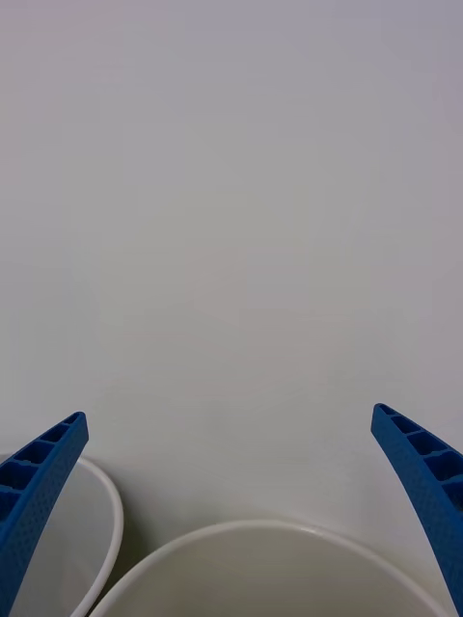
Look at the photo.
Question: How far away does point x=157, y=195 sit from the point where this was shot in millimetres? Roughly is fine. Tell me briefly.
Answer: It's 259 mm away.

Question: How far away from the viewer does point x=143, y=470 sit in millimetres? Roughly is fine. Tell me briefly.
Answer: About 303 mm from the camera.

Question: Estimate the distance from the camera to point x=272, y=338. Answer in millimetres. Roughly is fine. Tell me briefly.
Answer: The camera is 244 mm from point x=272, y=338.

Question: Determine the distance from point x=285, y=314 to point x=258, y=110. Answer in millimetres. Roughly is fine. Tell me briefly.
Answer: roughly 127 mm

Question: Depth reading at point x=232, y=312 in millimetres? Roughly is fine. Tell me briefly.
Answer: Estimated at 253 mm.

Question: Compute the depth of point x=145, y=594 in camera coordinates. Answer in millimetres. Roughly is fine. Tell me briefly.
Answer: Roughly 224 mm.

Question: is point x=285, y=314 closer than 500 mm to the camera
Answer yes or no.
Answer: yes

